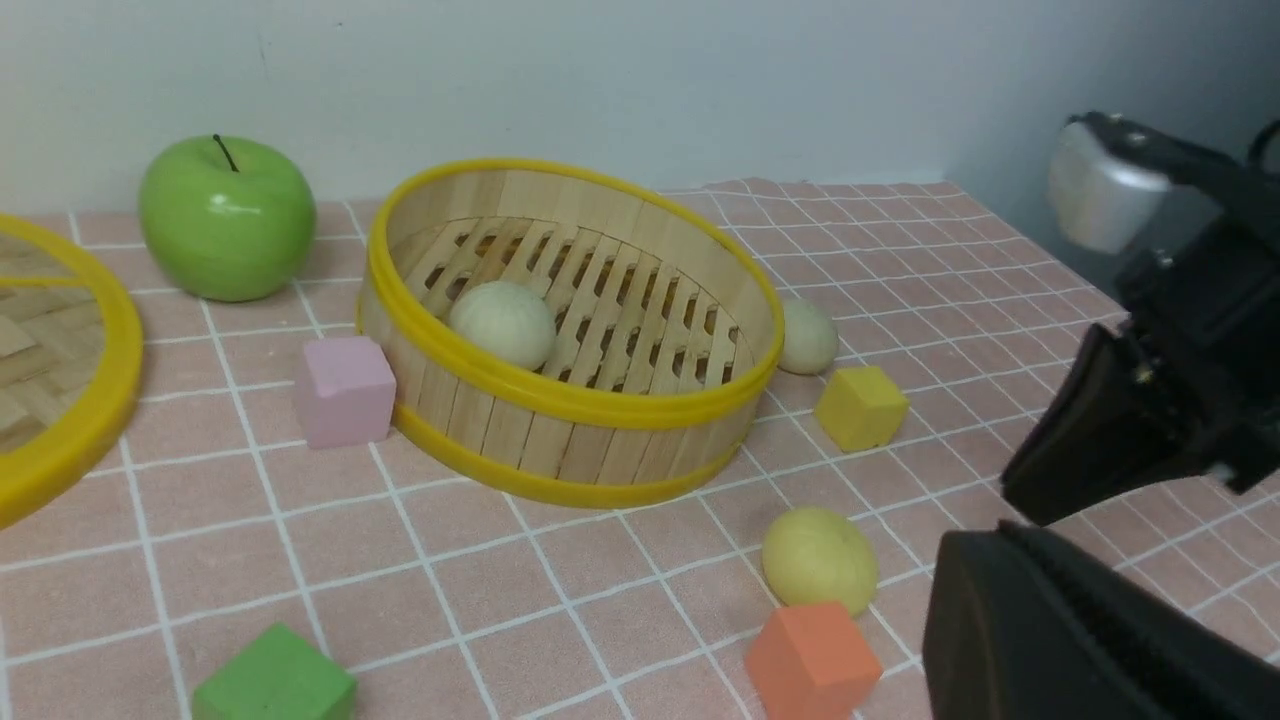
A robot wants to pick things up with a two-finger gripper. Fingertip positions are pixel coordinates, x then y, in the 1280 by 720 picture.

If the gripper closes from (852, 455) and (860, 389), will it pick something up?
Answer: Yes

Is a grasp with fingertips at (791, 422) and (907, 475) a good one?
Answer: No

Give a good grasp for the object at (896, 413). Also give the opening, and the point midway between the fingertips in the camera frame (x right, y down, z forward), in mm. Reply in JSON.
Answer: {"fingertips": [[799, 395], [910, 443]], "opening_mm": 71, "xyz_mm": [124, 29, 537]}

